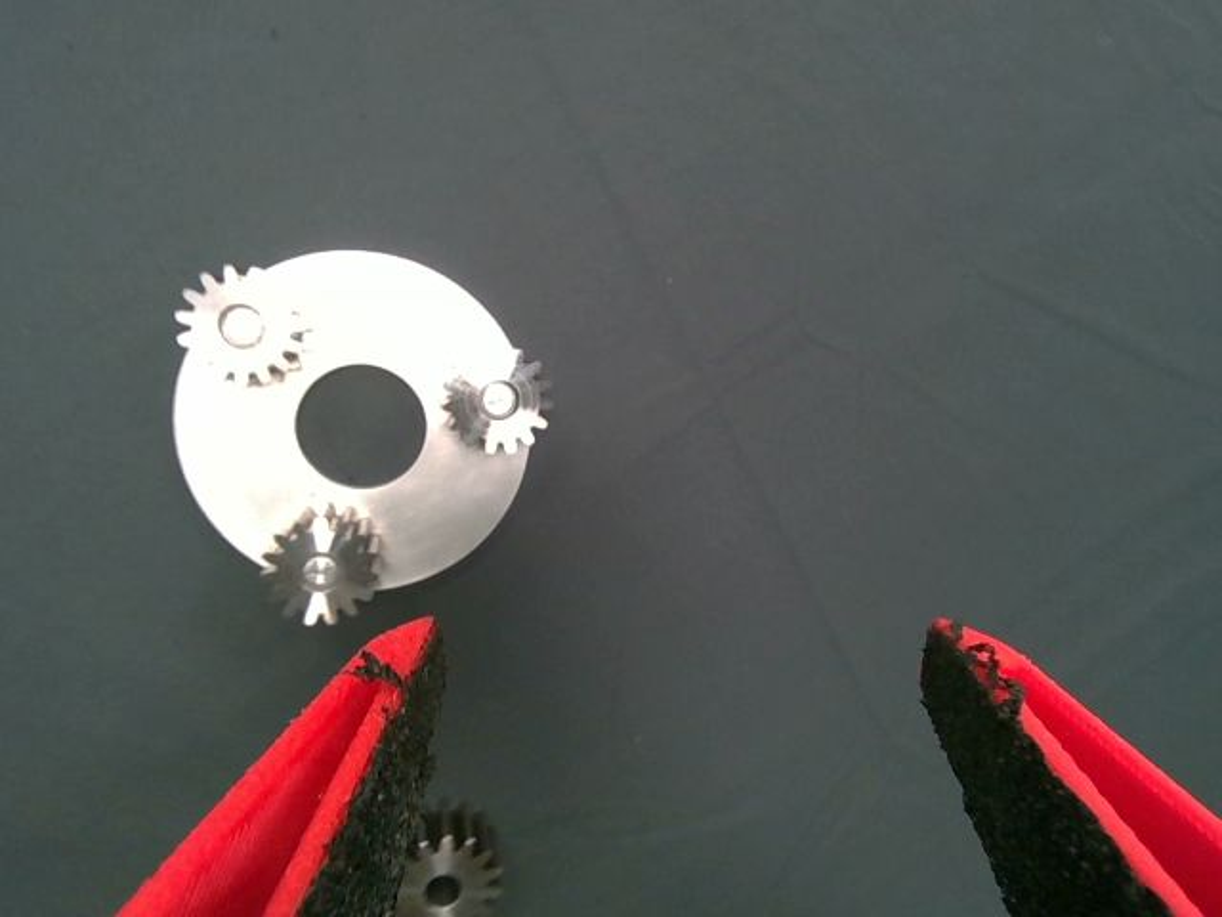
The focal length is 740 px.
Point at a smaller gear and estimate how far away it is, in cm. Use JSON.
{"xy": [319, 568], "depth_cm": 27.9}
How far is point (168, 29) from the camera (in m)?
0.27
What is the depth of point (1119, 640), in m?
0.42
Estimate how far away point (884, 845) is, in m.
0.41
